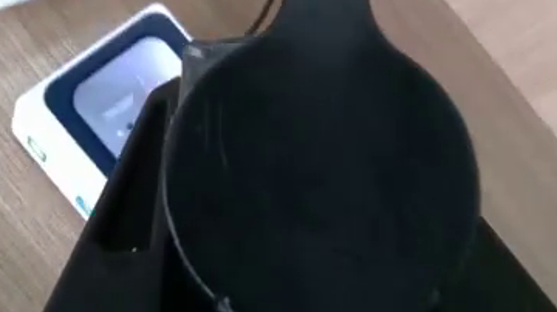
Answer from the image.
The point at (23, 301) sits 292 millimetres from the camera.
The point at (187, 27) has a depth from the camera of 375 millimetres.
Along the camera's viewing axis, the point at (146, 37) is 288 millimetres out.
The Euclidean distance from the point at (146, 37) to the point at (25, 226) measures 138 millimetres.
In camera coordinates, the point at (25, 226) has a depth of 299 millimetres.
